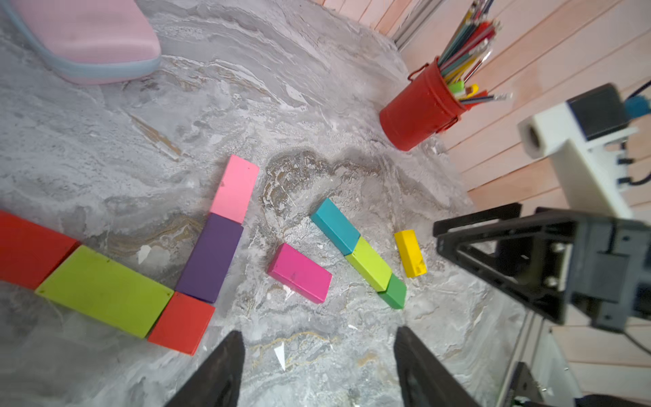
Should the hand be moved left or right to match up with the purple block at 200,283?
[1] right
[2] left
2
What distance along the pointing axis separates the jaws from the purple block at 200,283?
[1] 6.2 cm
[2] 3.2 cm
1
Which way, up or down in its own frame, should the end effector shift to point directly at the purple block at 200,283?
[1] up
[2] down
2
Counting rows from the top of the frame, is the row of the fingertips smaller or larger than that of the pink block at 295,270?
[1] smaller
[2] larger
2
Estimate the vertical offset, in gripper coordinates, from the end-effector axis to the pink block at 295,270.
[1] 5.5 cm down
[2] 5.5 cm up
1
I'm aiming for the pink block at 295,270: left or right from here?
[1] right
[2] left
2
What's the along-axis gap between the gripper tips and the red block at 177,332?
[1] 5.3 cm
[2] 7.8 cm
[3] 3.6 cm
3
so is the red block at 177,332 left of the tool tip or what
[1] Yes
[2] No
1
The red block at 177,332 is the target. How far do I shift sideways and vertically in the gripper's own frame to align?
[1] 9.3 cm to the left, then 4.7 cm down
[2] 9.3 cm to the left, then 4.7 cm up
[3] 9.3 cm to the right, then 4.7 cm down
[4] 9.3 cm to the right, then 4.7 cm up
1
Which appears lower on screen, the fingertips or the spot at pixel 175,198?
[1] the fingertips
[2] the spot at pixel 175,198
1
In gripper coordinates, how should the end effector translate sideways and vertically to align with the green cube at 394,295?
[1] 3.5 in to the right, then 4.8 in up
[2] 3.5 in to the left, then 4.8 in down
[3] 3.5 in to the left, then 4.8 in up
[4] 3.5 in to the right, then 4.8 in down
4
